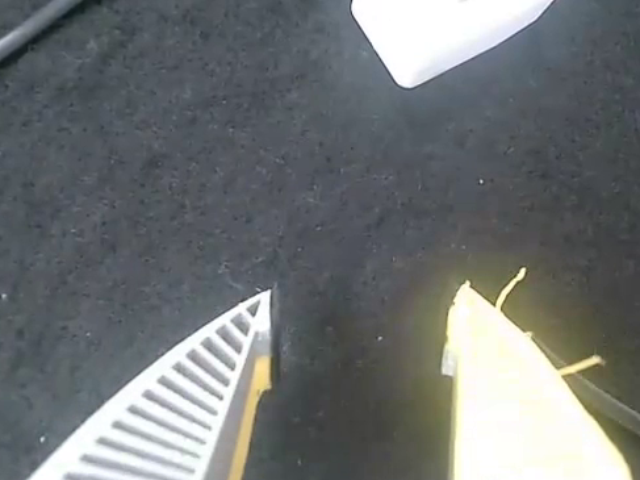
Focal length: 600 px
Between the surface at (222, 209) and the black mat at (129, 178), the distance is 2.5cm.
Looking through the camera, the surface at (567, 466) is about 8.0cm away.
Looking through the camera, the black mat at (129, 178) is about 15.3cm away.
The real-world distance between the surface at (421, 362) and the surface at (492, 167) is approximately 5.5cm.
Looking through the camera, the surface at (222, 209) is about 15.2cm away.
